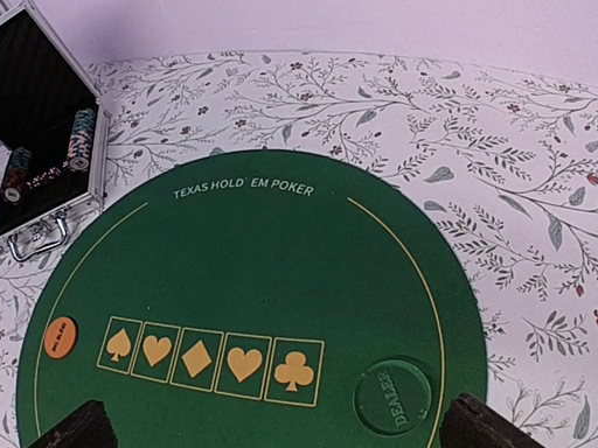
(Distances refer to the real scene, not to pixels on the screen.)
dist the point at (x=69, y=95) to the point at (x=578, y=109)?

Roughly 72.1 cm.

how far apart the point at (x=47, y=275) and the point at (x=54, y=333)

Roughly 9.2 cm.

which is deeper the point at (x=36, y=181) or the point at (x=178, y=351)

The point at (x=36, y=181).

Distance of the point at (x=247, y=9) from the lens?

Roughly 51.8 cm.

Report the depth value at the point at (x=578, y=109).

Roughly 38.9 cm.

